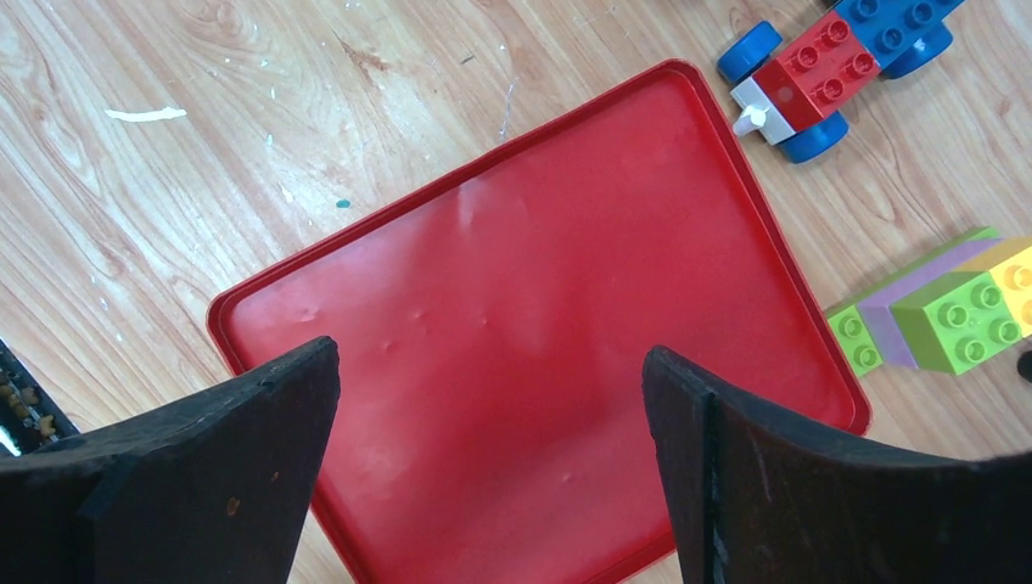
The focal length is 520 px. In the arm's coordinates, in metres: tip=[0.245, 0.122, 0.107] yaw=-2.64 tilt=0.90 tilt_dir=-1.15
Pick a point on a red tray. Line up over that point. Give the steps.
Red tray: pixel (593, 248)
Spot straight below the gripper: (479, 332)
Error right in the picture: about 0.053 m
Error up in the picture: about 0.039 m
Picture right, in the arm's axes = (cos(yaw), sin(yaw)) = (cos(-2.64), sin(-2.64)) = (-0.877, -0.481)
Picture up, in the arm's axes = (-sin(yaw), cos(yaw)) = (0.481, -0.877)
Move = error right * picture right + error up * picture up = 0.053 * (-0.877, -0.481) + 0.039 * (0.481, -0.877) = (-0.028, -0.060) m
New position = tip + move = (0.245, 0.122) + (-0.028, -0.060) = (0.217, 0.062) m
Distance to move = sqrt((-0.028)^2 + (-0.060)^2) = 0.066 m
Lined up already (within 0.02 m)? 0.066 >= 0.02, so no
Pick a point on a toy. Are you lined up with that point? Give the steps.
Toy: pixel (875, 37)
Spot straight below the gripper: (479, 332)
Error right in the picture: about 0.156 m
Error up in the picture: about 0.118 m
Picture right, in the arm's axes = (cos(yaw), sin(yaw)) = (cos(-2.64), sin(-2.64)) = (-0.877, -0.481)
Picture up, in the arm's axes = (-sin(yaw), cos(yaw)) = (0.481, -0.877)
Move = error right * picture right + error up * picture up = 0.156 * (-0.877, -0.481) + 0.118 * (0.481, -0.877) = (-0.080, -0.179) m
New position = tip + move = (0.245, 0.122) + (-0.080, -0.179) = (0.165, -0.057) m
Distance to move = sqrt((-0.080)^2 + (-0.179)^2) = 0.196 m
Lined up (within 0.02 m)? 0.196 >= 0.02, so no
